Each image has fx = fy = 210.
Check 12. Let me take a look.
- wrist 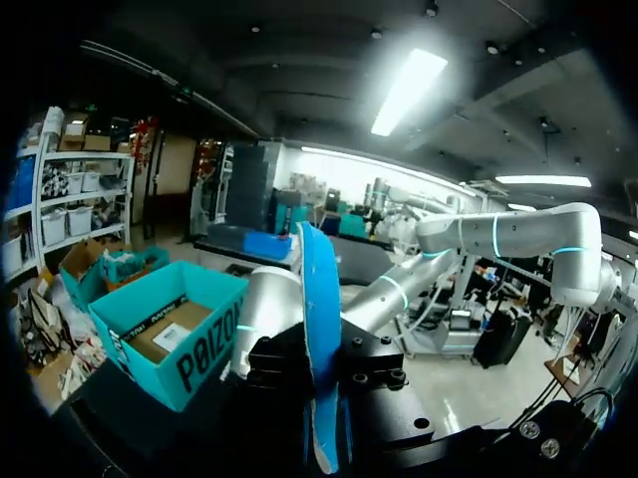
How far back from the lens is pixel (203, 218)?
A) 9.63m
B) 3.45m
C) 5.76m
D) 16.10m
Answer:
B
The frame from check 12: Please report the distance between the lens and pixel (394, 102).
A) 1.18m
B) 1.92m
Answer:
B
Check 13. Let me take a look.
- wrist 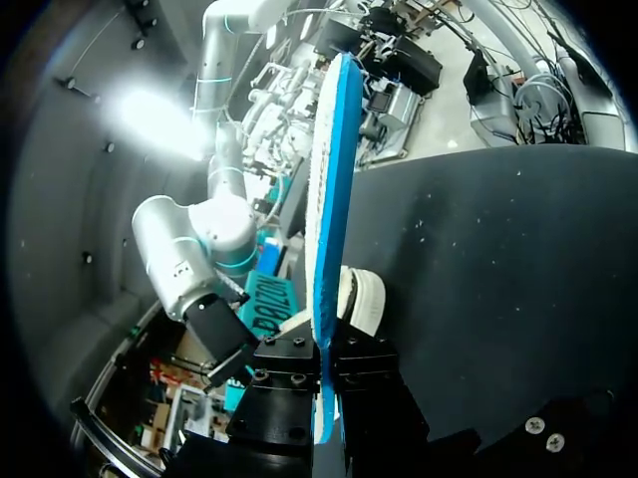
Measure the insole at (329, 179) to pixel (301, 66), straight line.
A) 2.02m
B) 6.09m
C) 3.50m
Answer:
A
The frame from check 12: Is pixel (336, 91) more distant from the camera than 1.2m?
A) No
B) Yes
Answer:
B
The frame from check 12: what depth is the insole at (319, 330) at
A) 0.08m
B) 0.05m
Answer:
A
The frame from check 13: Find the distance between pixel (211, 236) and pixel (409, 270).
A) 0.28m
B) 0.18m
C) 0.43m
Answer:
A
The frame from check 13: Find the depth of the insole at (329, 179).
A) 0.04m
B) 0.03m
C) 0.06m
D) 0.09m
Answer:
C
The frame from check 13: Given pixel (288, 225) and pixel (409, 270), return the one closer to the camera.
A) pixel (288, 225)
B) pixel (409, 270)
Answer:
B
